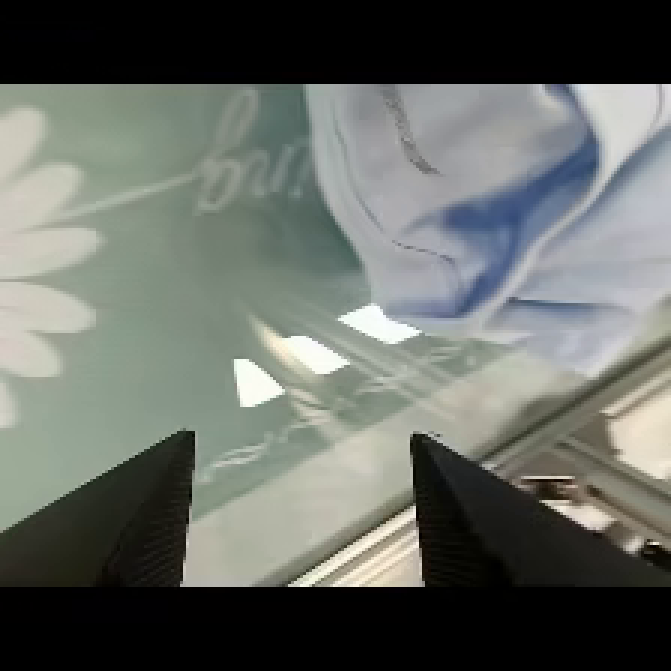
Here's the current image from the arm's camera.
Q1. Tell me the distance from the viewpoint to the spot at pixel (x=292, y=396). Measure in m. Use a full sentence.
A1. Seen from the camera, the spot at pixel (x=292, y=396) lies at a depth of 0.288 metres.

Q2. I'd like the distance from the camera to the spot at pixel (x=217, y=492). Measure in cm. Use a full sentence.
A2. Relative to the camera, the spot at pixel (x=217, y=492) sits at a depth of 28.1 centimetres.

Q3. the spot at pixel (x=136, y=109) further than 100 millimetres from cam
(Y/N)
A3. Y

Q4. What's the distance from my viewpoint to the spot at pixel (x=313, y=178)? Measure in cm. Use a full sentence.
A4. Seen from the camera, the spot at pixel (x=313, y=178) lies at a depth of 26.4 centimetres.

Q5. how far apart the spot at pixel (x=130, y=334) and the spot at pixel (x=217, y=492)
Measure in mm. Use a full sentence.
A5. The estimated distance from the spot at pixel (x=217, y=492) to the spot at pixel (x=130, y=334) is 77 millimetres.

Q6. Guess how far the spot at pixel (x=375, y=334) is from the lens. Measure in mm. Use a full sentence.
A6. From the lens, the spot at pixel (x=375, y=334) is about 304 millimetres away.

